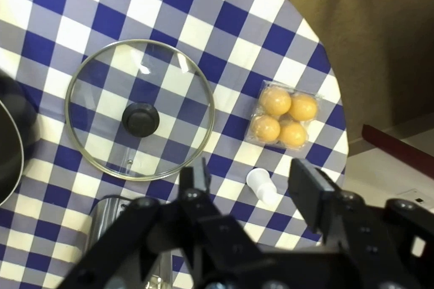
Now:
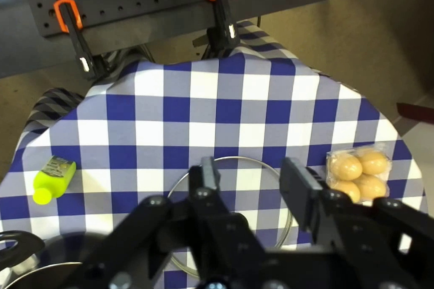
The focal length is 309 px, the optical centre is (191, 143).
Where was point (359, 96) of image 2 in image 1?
[316, 40]
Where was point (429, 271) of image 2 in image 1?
on the gripper
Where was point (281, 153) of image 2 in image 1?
[220, 67]
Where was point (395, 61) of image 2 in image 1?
[378, 83]
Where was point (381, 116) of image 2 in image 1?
[331, 73]
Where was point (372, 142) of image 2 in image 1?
[313, 94]
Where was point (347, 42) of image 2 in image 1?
[341, 45]
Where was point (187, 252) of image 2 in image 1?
[88, 135]
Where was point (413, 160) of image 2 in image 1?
[345, 133]
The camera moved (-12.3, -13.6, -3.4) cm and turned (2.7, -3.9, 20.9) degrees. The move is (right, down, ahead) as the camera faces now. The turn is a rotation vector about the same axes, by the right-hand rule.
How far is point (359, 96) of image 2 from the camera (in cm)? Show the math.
Match in image 1: (316, 40)
Lens distortion: small
Corrected for the turn = (316, 40) rotated by (-2.7, 3.9, -20.9) degrees = (295, 12)
Disparity in y = 12 - 96 = -84 px
Pixels from centre = 12 - 143 = -131 px
Depth = (focal length * move down - pixels from centre * move ahead) / disparity = (309 * (-13.6) - (-131) * (-3.4)) / (-84) = (-4202.4 - 445.4) / (-84) = -4647.8 / (-84) = 55.3 cm
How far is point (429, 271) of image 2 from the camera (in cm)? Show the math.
Match in image 1: it moves with the camera, so can't triangulate
Depth by eye ≈ 10.5 cm
